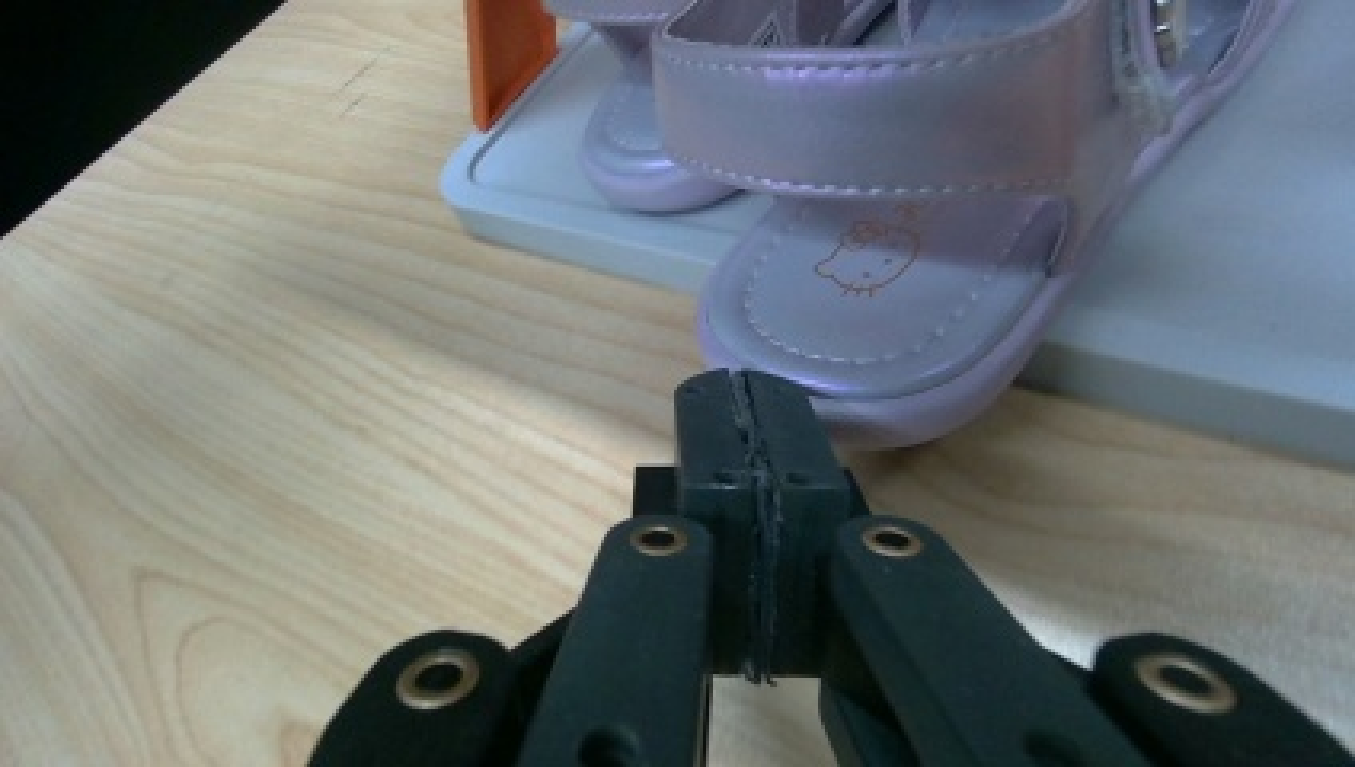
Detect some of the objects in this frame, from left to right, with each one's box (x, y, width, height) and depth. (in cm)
- light gray tray: [441, 0, 914, 467], 11.0 cm
- orange plastic part: [467, 0, 89, 131], 21.0 cm
- purple sandal: [546, 0, 189, 214], 16.0 cm

